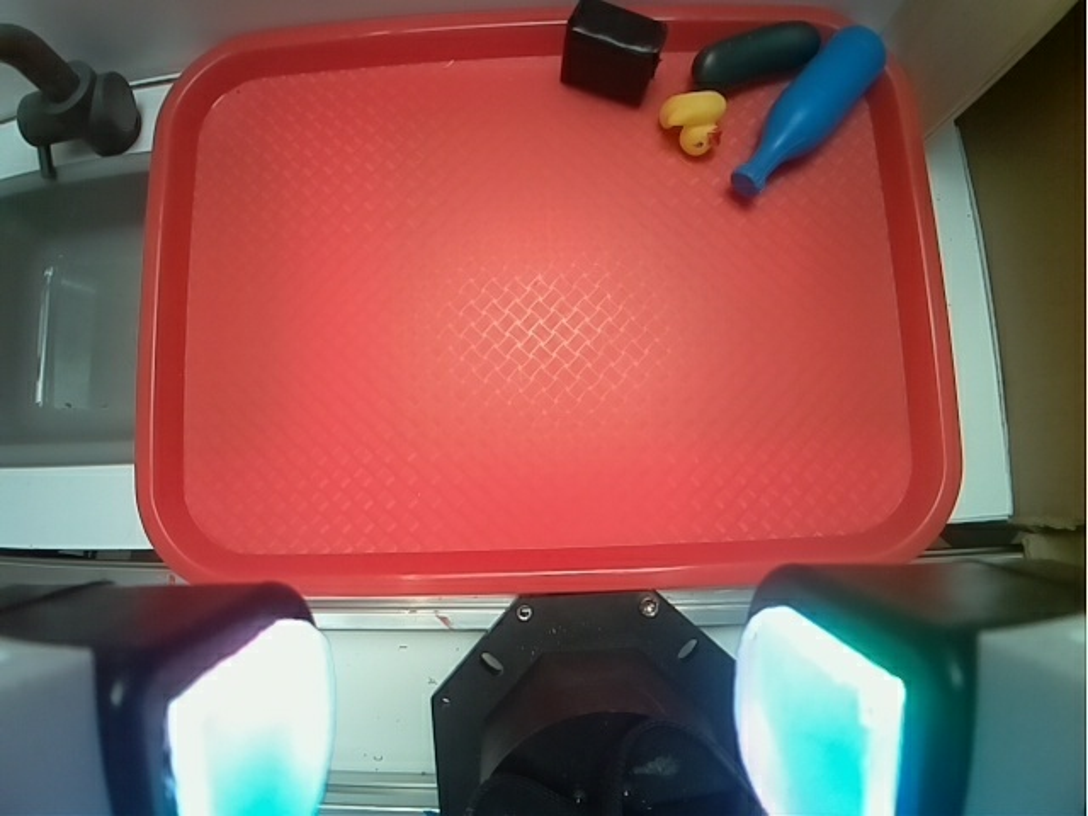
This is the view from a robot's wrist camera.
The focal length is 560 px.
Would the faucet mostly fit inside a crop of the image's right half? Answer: no
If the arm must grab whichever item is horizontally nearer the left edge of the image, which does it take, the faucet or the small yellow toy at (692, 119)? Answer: the faucet
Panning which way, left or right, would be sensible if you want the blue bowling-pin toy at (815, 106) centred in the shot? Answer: right
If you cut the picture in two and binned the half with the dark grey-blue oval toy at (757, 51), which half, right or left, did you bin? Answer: right
